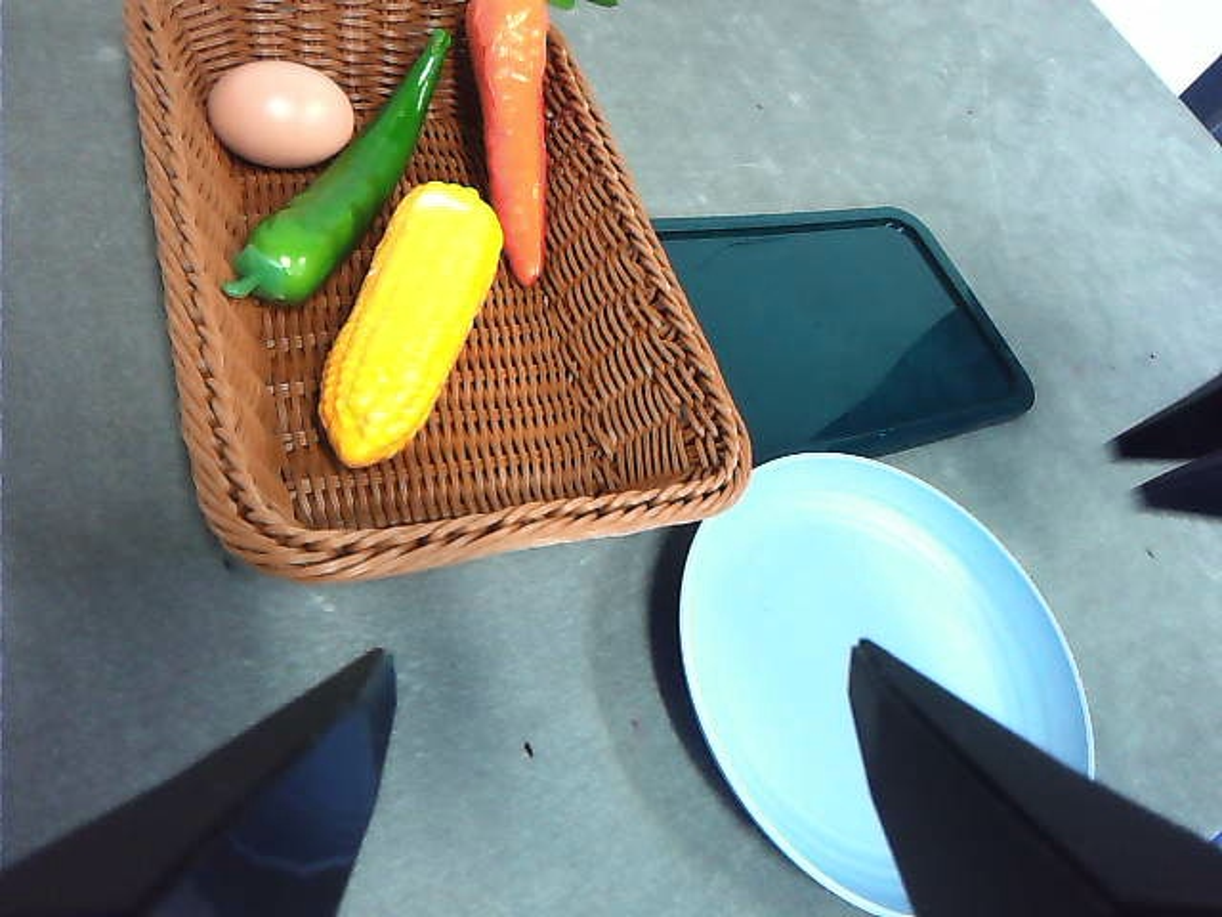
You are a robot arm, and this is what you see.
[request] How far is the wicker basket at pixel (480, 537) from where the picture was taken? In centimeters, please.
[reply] Approximately 27.8 centimeters.
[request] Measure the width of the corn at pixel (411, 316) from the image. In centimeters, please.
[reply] About 4.2 centimeters.
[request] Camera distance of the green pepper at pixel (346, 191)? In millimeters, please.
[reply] Roughly 365 millimeters from the viewpoint.
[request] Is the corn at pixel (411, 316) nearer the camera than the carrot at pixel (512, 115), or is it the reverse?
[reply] The corn is closest.
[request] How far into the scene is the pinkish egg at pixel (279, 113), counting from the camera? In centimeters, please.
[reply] Approximately 36.8 centimeters.
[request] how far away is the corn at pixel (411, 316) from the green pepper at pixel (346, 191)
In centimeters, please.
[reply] Approximately 8.1 centimeters.
